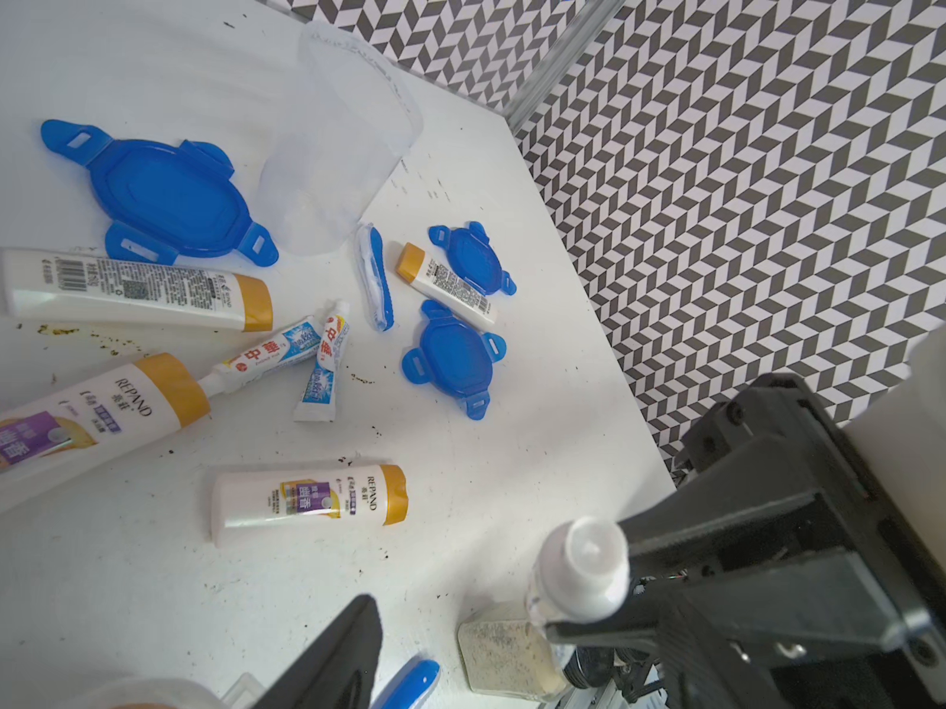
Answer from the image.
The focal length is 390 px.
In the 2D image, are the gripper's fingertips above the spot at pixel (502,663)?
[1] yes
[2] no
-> [1]
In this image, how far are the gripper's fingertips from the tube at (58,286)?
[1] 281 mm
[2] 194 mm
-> [1]
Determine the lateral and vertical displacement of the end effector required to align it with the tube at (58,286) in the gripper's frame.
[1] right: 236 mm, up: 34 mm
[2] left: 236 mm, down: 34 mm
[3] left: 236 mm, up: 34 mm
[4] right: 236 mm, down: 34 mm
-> [3]
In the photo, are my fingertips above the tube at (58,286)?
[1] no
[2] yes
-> [1]
